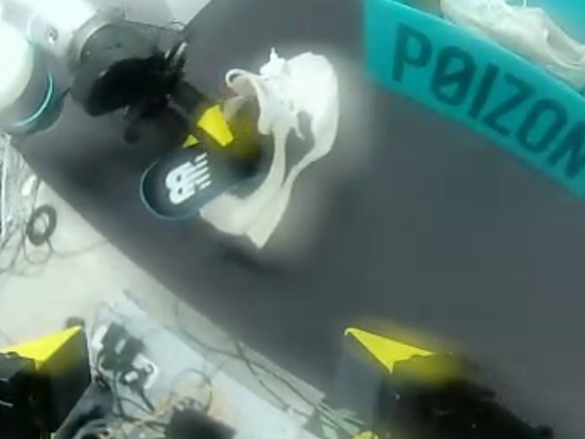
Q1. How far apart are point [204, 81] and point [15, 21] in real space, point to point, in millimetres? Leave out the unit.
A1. 316

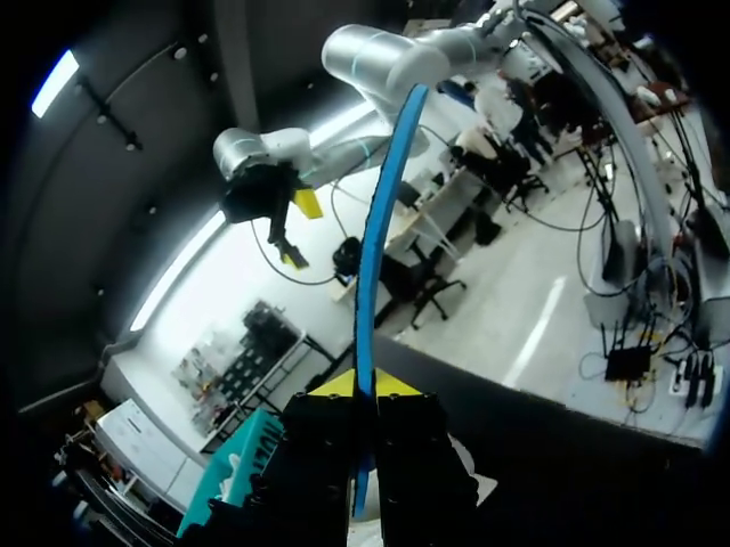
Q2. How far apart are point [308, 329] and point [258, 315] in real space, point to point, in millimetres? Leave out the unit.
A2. 692

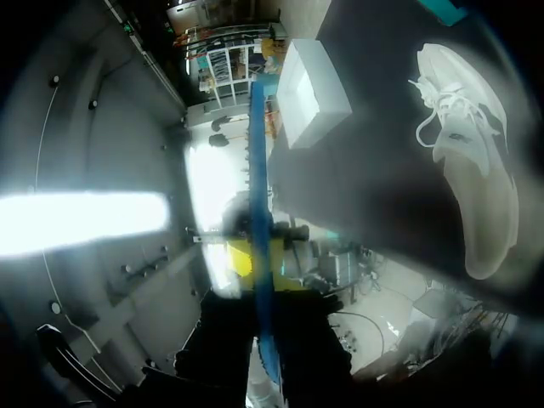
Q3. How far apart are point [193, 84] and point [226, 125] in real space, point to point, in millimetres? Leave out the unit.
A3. 1793

